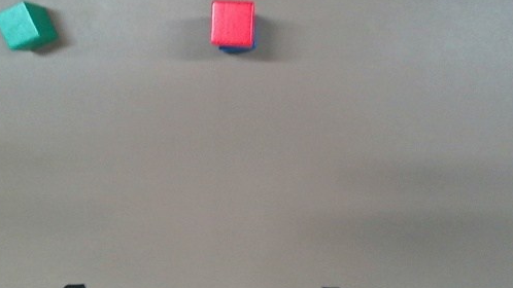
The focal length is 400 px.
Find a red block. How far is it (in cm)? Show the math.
Position in the image: (232, 22)
Edge pixels: (233, 0), (233, 46)
Span in the image = 46 - 0 = 46 px
Real span: about 5.0 cm
Depth = focal length * real span / span in the image = 400 * 5.0 / 46 = 43.5 cm
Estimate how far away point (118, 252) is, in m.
0.64
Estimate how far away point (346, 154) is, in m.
0.58
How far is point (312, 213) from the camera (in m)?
0.60
